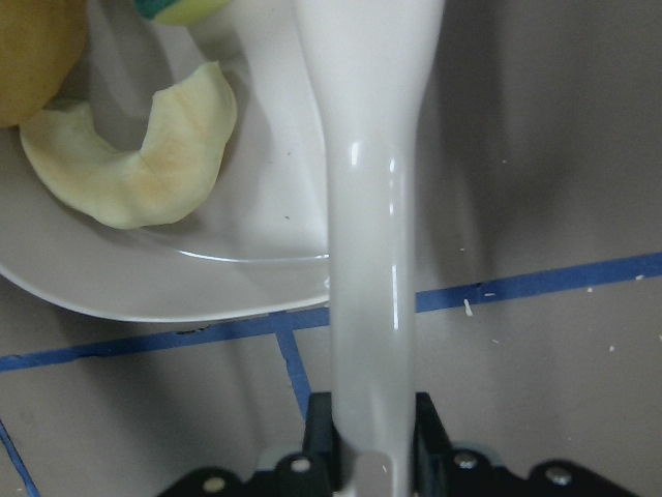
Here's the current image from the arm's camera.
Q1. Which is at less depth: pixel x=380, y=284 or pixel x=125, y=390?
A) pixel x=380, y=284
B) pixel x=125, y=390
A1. A

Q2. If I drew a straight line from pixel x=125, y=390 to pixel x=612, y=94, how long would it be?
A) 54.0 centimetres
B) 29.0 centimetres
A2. B

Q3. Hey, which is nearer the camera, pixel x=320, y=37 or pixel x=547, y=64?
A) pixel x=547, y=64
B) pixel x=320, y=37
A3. B

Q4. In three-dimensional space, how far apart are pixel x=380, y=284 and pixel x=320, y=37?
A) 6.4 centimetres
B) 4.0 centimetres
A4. A

